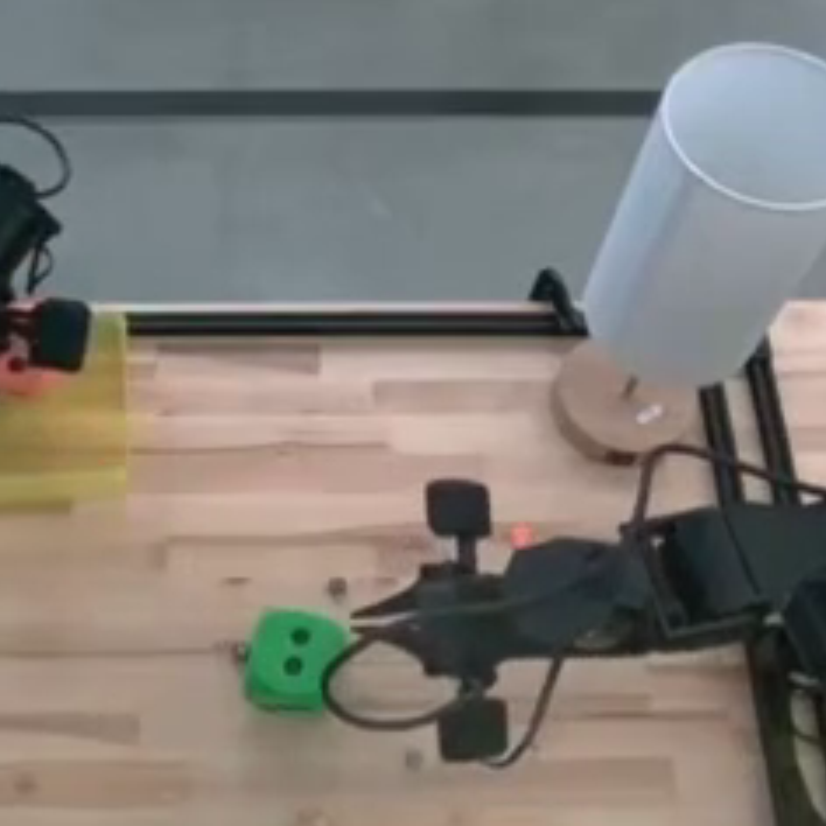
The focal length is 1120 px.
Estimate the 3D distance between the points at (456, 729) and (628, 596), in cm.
15.5
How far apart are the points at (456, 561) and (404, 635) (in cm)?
6.4
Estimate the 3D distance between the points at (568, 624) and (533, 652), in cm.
9.0
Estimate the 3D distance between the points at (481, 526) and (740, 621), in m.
0.18
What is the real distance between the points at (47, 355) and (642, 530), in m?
0.53
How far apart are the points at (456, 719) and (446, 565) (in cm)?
10.1
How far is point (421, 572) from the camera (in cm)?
74.8
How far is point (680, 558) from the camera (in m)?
0.67
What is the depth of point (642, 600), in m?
0.66
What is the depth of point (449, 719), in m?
0.73
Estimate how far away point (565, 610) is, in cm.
62.2
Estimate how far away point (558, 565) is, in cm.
63.1
